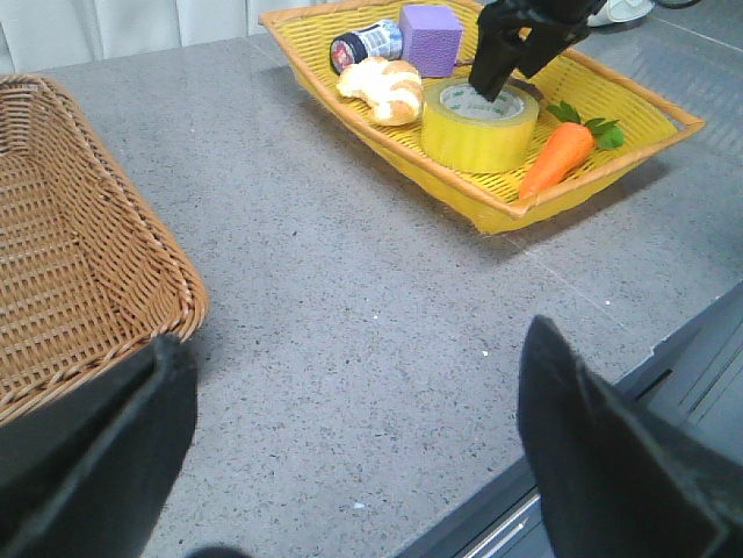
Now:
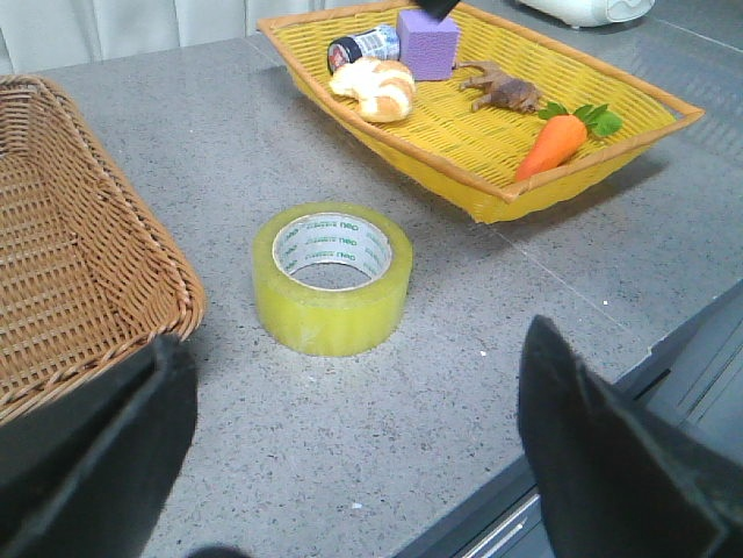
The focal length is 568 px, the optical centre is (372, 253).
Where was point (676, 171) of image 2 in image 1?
[678, 171]
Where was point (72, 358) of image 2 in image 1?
[74, 357]
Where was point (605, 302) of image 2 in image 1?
[607, 302]
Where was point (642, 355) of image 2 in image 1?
[644, 355]
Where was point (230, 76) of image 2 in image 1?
[231, 75]
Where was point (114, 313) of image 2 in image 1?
[115, 312]
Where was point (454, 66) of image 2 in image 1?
[456, 64]
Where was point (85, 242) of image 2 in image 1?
[86, 241]
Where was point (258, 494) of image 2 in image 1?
[260, 494]
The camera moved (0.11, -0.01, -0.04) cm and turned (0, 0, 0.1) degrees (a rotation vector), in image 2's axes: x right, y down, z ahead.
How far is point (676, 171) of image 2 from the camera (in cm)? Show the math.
In image 1: (678, 171)
Lens distortion: small
Corrected for the turn = (678, 171) rotated by (0, 0, -0.1) degrees = (678, 170)
Parallax in x = 678 - 676 = 2 px, too small to triangulate
Depth: about 60.1 cm
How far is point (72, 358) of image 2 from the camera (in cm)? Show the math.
In image 1: (74, 357)
Lens distortion: small
Corrected for the turn = (74, 357) rotated by (0, 0, -0.1) degrees = (74, 358)
Parallax in x = 74 - 72 = 2 px, too small to triangulate
Depth: about 34.7 cm
